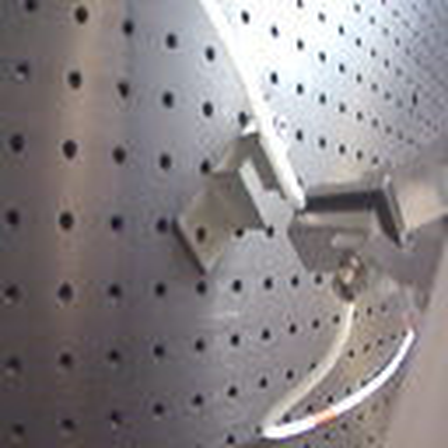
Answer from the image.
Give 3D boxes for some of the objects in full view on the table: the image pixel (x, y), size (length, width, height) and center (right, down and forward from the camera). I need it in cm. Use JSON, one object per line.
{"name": "gray metal bracket", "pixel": [236, 194], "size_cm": [5.8, 3.8, 2.9], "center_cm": [0.8, -0.6, 19.5]}

